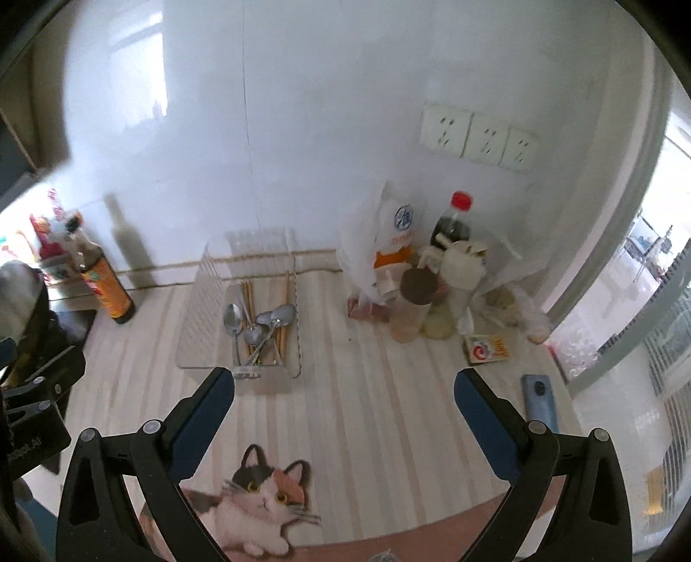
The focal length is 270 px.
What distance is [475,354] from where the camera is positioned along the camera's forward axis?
17.03 inches

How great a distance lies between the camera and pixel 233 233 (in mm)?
454

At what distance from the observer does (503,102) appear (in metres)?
0.312

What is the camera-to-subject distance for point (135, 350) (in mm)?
382

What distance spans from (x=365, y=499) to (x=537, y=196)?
681 millimetres

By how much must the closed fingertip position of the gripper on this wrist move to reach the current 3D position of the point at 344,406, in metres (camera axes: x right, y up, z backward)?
(-0.004, -0.128, -0.242)

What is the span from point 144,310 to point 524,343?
0.803 metres

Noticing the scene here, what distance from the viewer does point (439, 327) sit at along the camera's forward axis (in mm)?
457

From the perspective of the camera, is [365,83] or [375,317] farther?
[375,317]

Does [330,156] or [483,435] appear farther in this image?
[330,156]

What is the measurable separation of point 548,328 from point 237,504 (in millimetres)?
596

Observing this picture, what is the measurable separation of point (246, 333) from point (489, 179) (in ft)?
1.776

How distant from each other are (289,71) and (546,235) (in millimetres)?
602

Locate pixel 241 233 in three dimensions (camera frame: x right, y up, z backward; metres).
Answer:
(-0.195, 0.114, -0.458)

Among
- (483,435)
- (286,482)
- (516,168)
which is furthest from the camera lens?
(516,168)

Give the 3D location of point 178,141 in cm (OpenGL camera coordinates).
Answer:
(-26.3, 24.1, -30.3)

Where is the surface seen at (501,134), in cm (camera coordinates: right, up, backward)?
(28.5, 29.5, -36.0)

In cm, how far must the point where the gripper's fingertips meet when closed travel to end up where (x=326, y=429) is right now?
26.7

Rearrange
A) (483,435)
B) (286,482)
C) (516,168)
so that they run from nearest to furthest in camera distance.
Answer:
1. (483,435)
2. (286,482)
3. (516,168)

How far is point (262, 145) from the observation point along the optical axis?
1.142ft

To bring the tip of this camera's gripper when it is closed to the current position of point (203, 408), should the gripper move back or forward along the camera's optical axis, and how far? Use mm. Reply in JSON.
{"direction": "back", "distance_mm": 49}

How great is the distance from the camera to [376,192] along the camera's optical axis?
16.94 inches

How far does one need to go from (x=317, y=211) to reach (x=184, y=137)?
26.9 cm

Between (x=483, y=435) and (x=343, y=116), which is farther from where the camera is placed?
(x=343, y=116)

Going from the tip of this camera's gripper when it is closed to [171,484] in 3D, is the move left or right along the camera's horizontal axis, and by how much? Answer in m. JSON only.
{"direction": "left", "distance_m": 0.045}

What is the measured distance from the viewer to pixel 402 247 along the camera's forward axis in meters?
0.459

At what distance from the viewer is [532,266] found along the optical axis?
0.424 metres
